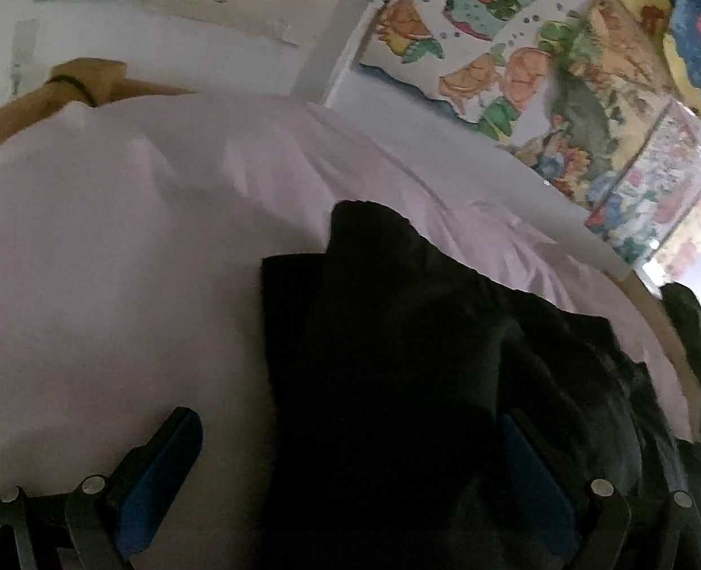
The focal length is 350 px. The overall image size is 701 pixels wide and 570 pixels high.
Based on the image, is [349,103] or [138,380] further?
[349,103]

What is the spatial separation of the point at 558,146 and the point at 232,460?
62.6cm

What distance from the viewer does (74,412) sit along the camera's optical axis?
3.11 inches

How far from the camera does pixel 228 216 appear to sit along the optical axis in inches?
7.03

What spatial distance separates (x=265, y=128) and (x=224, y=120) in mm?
35

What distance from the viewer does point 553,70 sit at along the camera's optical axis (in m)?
0.39

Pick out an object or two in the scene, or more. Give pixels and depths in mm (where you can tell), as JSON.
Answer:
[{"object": "black garment", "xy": [427, 353]}, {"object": "pale lilac bed sheet", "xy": [88, 297], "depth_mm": 105}]

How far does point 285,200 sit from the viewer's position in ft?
0.71

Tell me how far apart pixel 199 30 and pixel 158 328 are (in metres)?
0.44

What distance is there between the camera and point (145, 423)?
3.72 inches

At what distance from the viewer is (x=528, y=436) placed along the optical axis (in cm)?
8.6

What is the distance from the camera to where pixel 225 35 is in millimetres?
350

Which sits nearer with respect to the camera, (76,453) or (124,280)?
(76,453)

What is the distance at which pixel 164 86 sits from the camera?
373 mm

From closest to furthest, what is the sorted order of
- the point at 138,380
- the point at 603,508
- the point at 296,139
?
the point at 603,508, the point at 138,380, the point at 296,139

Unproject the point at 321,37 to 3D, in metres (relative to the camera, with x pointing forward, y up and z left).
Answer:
(0.367, 0.325, 0.036)

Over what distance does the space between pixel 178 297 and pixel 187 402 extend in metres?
0.05

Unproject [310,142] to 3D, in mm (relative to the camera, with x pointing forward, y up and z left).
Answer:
(282, 124, 34)
